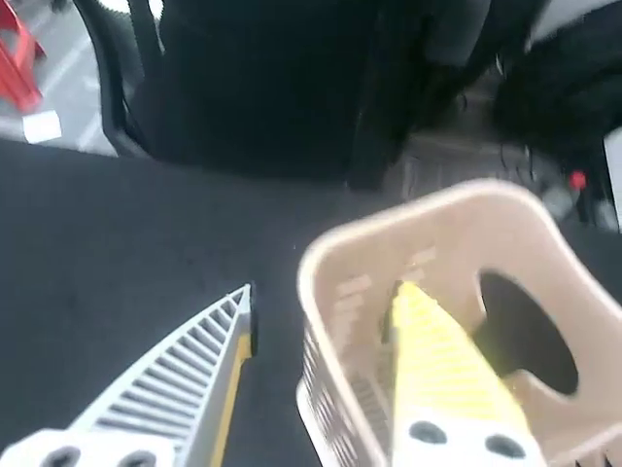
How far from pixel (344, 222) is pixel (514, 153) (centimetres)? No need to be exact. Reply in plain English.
Looks like 108 centimetres.
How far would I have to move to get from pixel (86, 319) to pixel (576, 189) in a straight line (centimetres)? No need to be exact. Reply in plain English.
Around 114 centimetres.
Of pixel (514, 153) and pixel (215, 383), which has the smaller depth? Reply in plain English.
Pixel (215, 383) is the nearer one.
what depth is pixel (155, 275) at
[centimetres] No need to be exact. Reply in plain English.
Depth: 27 centimetres.
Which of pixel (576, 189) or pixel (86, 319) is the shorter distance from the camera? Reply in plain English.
It looks like pixel (86, 319) is nearer.
